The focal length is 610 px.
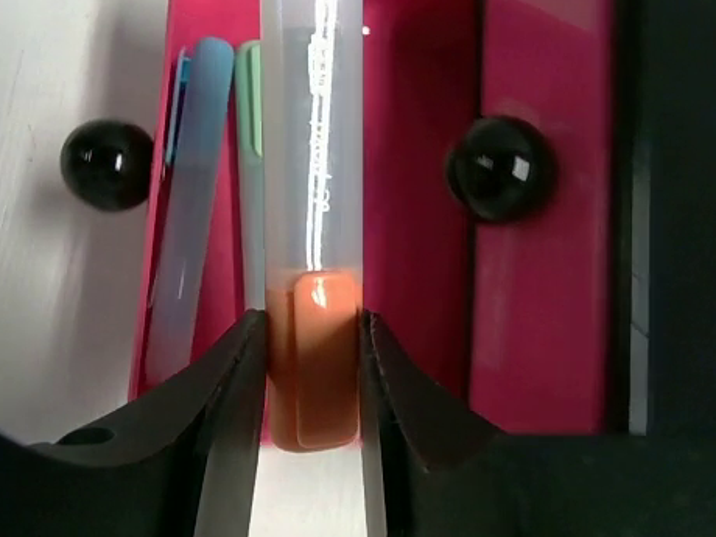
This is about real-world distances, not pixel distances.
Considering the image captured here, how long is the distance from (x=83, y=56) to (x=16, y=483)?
0.267 m

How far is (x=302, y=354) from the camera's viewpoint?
0.142m

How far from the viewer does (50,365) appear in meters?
0.252

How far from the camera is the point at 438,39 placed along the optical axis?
0.242 metres

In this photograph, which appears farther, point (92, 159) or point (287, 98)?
point (92, 159)

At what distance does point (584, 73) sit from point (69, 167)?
0.151 metres

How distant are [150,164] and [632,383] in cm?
14.9

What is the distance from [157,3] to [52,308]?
14.7 cm

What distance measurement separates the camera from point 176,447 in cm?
6.9

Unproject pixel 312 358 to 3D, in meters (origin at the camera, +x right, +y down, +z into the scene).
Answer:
(-0.011, 0.021, 0.143)

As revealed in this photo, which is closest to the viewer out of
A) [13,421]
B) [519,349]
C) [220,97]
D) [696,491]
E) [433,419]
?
[696,491]

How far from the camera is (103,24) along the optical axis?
0.266m

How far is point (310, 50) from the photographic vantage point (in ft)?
0.453

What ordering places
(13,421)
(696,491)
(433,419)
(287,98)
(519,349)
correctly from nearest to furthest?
(696,491) < (433,419) < (287,98) < (519,349) < (13,421)

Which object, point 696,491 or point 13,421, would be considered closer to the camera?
point 696,491

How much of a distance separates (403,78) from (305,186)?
12.3cm

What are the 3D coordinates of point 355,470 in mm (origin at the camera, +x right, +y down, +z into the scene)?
(-1, 103, 313)

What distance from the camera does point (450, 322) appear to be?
230mm

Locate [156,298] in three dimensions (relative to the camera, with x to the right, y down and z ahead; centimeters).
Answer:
(-6.2, 0.9, 18.6)

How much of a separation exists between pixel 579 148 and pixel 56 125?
0.214m

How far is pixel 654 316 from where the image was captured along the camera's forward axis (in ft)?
0.471

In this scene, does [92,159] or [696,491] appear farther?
[92,159]

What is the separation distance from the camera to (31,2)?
0.253 metres
